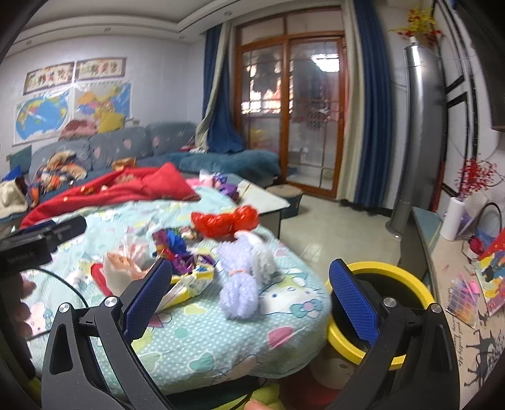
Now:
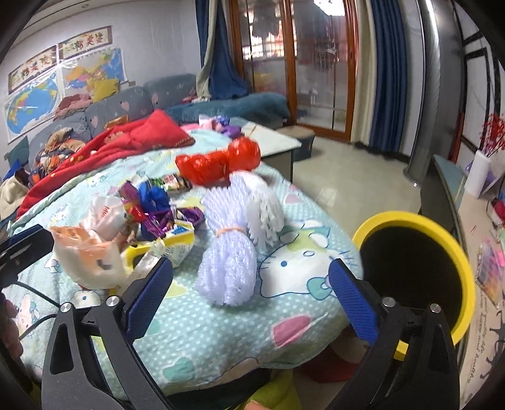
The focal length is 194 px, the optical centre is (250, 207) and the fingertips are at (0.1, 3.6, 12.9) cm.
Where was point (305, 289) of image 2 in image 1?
[289, 311]
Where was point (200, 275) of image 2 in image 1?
[222, 297]
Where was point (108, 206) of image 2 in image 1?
[135, 244]
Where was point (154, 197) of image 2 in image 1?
[177, 243]
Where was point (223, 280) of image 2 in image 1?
[238, 300]
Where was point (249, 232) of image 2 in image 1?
[252, 274]
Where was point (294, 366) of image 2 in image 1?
[281, 376]
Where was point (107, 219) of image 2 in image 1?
[137, 253]
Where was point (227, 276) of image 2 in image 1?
[241, 296]
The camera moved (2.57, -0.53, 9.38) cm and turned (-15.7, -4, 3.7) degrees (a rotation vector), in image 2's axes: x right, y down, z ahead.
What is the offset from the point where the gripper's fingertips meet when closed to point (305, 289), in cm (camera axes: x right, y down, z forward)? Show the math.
In image 1: (289, 311)
Lens distortion: too large to triangulate
Depth by eye ≈ 15.3 cm
Right of the camera ≈ 4.8 cm
Down from the camera ≈ 7.2 cm
From the fingertips = (right, down, depth) − fingertips = (4.8, 7.2, 15.3) − (0.1, 3.6, 12.9) = (4.7, 3.6, 2.4) cm
Between the fingers? no
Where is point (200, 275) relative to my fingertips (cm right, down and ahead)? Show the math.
In image 1: (222, 297)
Lens distortion: small
Corrected for the turn = (222, 297) rotated by (15.7, 4, -3.7) degrees = (241, 239)
Parallax in x = 241 − 200 = 41 px
Pixels from centre = 241 − 250 = -9 px
Depth = (focal length × move right − pixels from centre × move ahead) / parallax = (194 × 2.57 − (-9) × 9.38) / 41 = (498.58 − (-84.42)) / 41 = 583 / 41 = 14.2 cm
Right of the camera ≈ -4.0 cm
Down from the camera ≈ 5.3 cm
From the fingertips = (right, down, depth) − fingertips = (-4.0, 5.3, 14.2) − (0.1, 3.6, 12.9) = (-4.1, 1.7, 1.3) cm
Between the fingers? no
